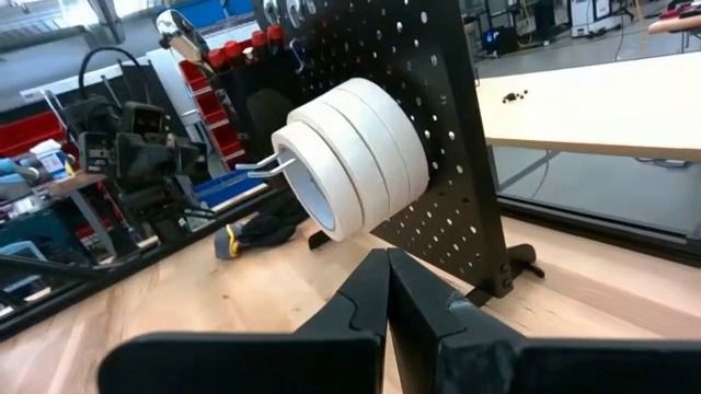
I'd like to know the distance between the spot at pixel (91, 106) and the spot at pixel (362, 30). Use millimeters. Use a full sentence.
The real-world distance between the spot at pixel (91, 106) and the spot at pixel (362, 30) is approximately 493 millimeters.

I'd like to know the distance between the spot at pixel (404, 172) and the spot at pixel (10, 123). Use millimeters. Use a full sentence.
The real-world distance between the spot at pixel (404, 172) and the spot at pixel (10, 123) is approximately 4546 millimeters.

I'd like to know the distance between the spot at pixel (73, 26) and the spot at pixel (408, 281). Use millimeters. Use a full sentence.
The real-world distance between the spot at pixel (73, 26) and the spot at pixel (408, 281) is approximately 4723 millimeters.

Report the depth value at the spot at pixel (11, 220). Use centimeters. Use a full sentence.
From where the picture was taken, the spot at pixel (11, 220) is about 194.6 centimeters away.

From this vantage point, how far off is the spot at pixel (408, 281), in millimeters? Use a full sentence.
From where the picture was taken, the spot at pixel (408, 281) is about 80 millimeters away.

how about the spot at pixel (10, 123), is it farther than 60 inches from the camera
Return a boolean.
true

